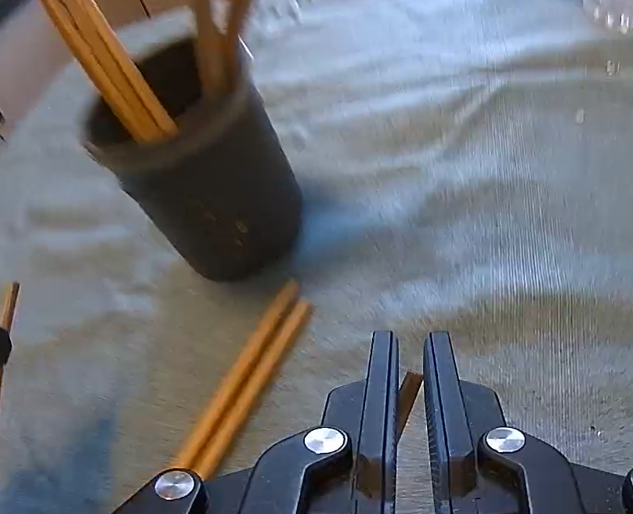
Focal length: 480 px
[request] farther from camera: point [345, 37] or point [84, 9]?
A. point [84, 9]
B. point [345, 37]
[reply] B
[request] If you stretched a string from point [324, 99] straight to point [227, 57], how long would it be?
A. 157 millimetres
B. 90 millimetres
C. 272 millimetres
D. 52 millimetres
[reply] A
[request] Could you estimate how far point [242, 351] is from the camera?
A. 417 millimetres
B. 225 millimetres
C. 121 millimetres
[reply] B
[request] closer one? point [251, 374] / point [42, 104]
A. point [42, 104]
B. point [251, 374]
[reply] B
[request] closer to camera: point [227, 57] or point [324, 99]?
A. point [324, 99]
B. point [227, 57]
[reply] B
